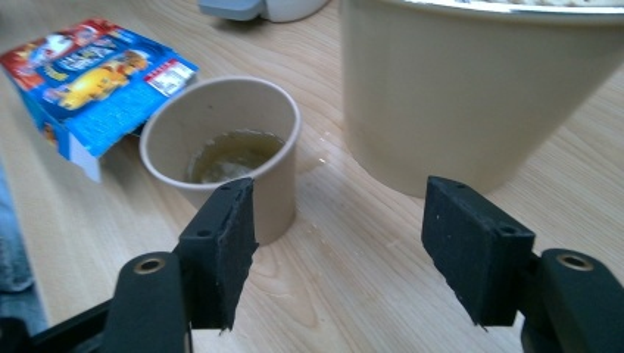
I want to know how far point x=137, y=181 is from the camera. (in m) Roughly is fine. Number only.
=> 0.24
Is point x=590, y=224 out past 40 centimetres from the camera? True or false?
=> False.
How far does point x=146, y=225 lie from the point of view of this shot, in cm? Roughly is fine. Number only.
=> 22
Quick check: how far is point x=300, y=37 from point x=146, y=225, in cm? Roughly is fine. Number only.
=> 24
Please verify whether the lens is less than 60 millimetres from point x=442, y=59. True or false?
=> False.
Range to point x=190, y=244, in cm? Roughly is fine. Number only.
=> 7
